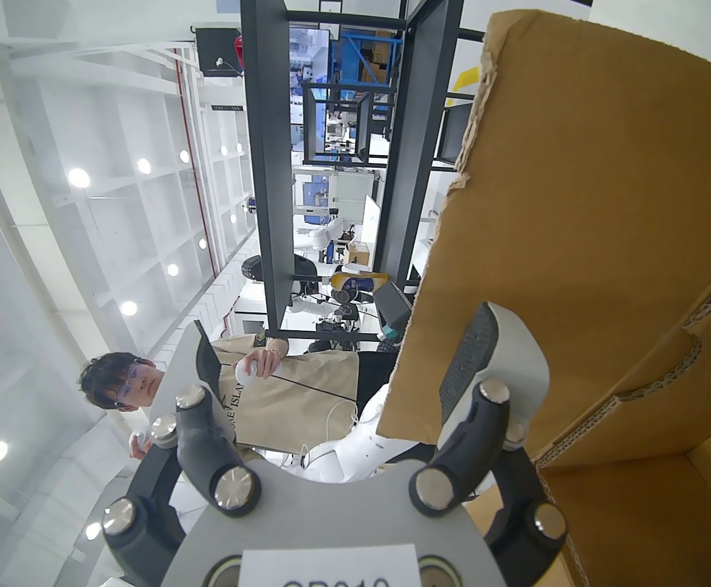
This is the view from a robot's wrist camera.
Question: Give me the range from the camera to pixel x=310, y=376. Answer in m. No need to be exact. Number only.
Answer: 0.88

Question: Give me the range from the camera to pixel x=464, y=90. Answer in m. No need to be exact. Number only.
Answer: 1.74

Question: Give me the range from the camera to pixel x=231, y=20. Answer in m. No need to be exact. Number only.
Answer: 2.86

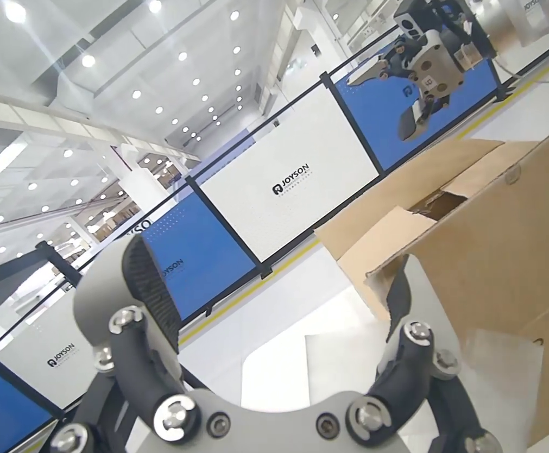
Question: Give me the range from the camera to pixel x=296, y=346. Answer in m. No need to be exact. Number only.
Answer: 0.54

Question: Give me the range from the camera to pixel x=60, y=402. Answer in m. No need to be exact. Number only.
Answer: 2.42

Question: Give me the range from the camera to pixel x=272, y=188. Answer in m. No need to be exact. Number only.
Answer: 2.39

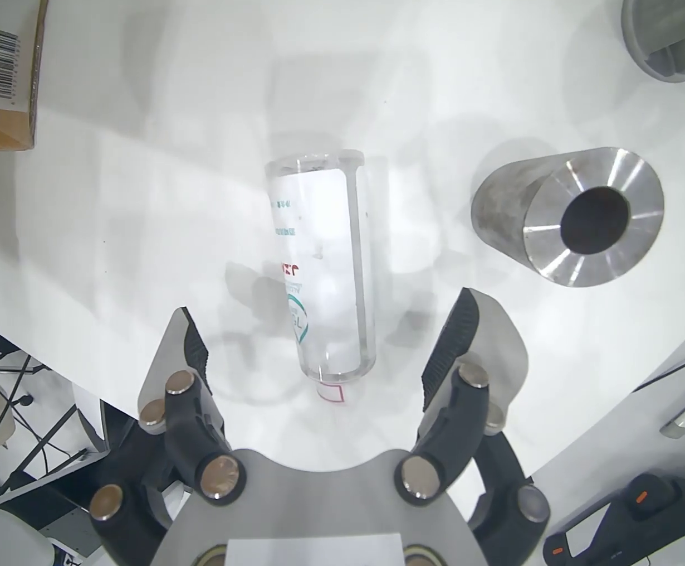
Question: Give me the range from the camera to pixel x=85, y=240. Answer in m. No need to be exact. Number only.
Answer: 0.16

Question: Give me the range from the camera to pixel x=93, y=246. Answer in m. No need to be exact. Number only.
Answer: 0.16

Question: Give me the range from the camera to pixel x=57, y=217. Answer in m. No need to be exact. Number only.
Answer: 0.16

